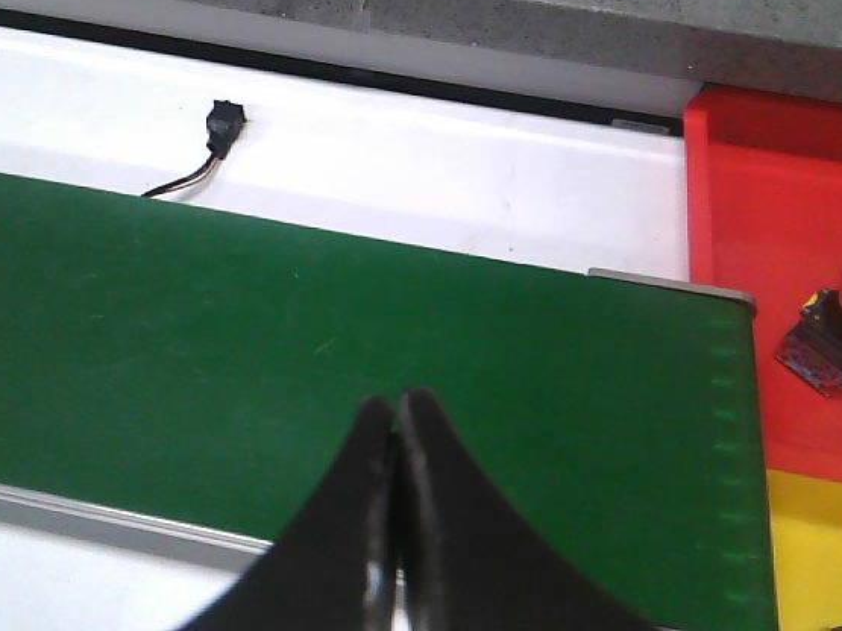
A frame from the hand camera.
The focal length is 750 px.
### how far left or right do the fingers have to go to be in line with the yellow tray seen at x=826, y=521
From here, 8.0 in to the right.

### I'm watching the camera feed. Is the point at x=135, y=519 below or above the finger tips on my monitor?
In the frame, the point at x=135, y=519 is below the finger tips.

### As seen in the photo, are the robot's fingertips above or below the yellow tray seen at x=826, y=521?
The robot's fingertips appear above the yellow tray seen at x=826, y=521 in the photo.

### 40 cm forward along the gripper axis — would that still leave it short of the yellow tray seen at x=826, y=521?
No

